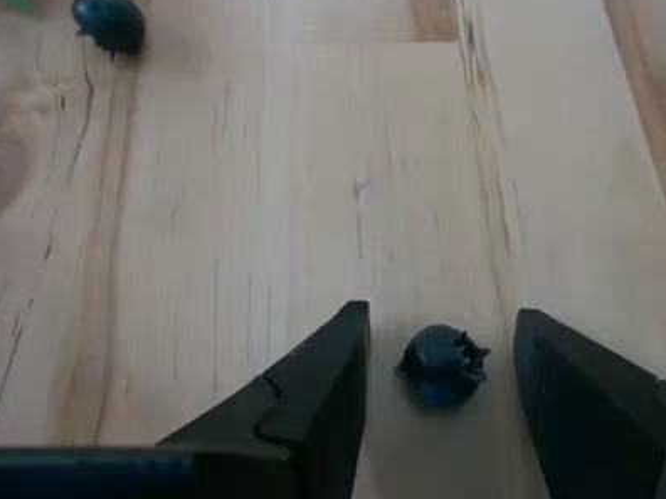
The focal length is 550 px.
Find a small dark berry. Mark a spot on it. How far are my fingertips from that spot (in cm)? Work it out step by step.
Where the fingertips would meet: pixel (451, 338), depth ≈ 11.0 cm
Small dark berry: pixel (441, 363), depth ≈ 9.9 cm
Forward = object depth - fingertip depth = 9.9 - 11.0 = -1.1 cm
Right of the fingertips ≈ -0.3 cm
Down from the fingertips ≈ 0.3 cm
Distance = √(forward² + right² + down²) = √((-1.1)² + (-0.3)² + 0.3²) = 1.2 cm
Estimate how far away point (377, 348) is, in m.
0.108
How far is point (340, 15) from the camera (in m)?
0.145
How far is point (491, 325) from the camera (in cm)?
11.2
